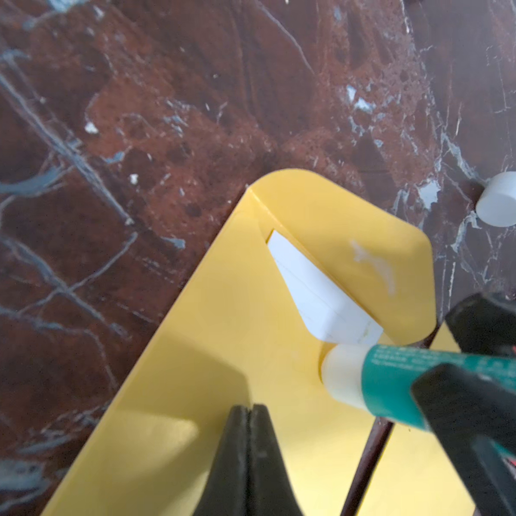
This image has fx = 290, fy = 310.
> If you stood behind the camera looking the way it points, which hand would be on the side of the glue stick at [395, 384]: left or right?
Right
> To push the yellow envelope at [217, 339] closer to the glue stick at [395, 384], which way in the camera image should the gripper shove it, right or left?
Right
